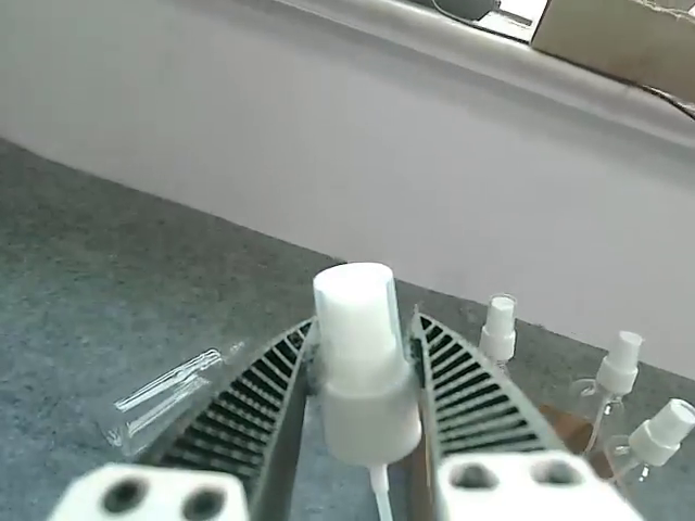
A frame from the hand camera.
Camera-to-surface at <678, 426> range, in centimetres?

28.1 cm

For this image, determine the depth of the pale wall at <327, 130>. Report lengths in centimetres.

47.4 cm

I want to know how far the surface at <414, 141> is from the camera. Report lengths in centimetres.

46.6 cm

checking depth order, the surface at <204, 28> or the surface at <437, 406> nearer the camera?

the surface at <437, 406>

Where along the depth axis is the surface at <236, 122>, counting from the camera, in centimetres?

48.5 cm

